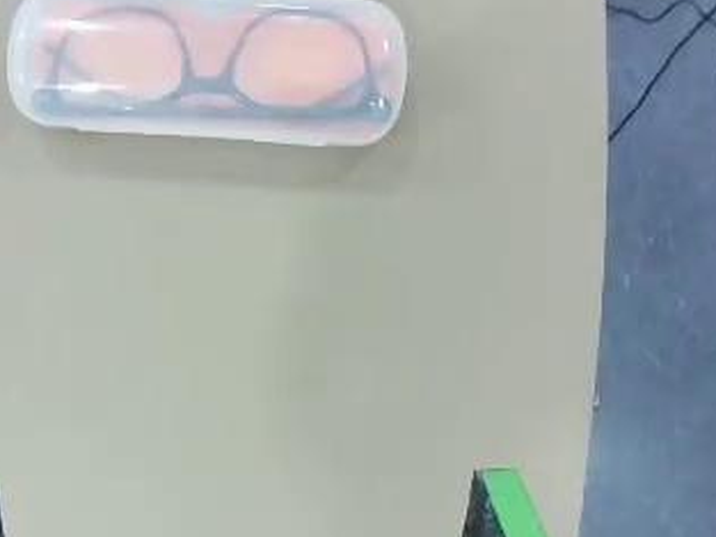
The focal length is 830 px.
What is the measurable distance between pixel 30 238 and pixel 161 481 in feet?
0.395

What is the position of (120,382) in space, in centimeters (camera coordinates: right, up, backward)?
(-10.1, -4.9, -34.2)

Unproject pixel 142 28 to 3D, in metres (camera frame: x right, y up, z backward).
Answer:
(-0.088, 0.101, -0.328)

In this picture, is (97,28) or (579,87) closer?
(97,28)

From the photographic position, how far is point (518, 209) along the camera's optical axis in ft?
1.172

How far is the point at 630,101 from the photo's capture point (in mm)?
1230

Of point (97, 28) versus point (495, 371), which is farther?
point (495, 371)

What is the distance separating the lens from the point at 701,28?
123.8 cm

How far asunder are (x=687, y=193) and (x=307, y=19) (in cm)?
106.3

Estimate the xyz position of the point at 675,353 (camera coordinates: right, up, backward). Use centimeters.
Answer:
(51.4, -13.3, -126.2)

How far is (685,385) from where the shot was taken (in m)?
1.267

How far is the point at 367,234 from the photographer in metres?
0.351

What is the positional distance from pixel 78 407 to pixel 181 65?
0.154 metres

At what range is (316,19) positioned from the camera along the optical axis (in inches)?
13.36

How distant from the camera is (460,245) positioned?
1.166ft

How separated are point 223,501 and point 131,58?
7.69 inches

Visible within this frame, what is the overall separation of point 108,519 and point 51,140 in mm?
170

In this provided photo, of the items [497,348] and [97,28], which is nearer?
[97,28]

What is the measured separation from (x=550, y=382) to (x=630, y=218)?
37.35 inches

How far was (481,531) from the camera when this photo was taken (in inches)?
5.06

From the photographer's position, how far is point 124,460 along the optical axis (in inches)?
13.55
